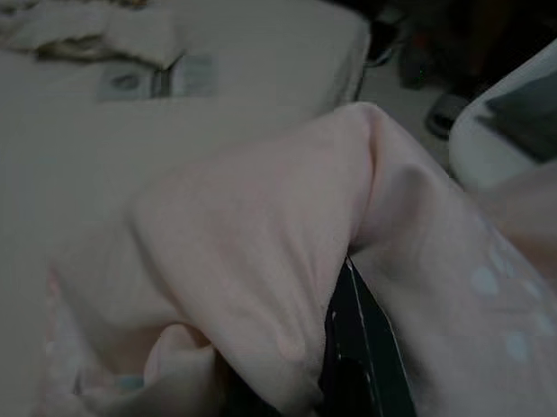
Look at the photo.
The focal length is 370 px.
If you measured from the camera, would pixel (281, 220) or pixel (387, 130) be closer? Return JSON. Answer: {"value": "pixel (281, 220)"}
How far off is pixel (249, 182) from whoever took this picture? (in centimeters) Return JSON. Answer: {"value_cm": 9.2}
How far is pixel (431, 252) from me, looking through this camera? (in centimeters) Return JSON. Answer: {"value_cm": 8.7}
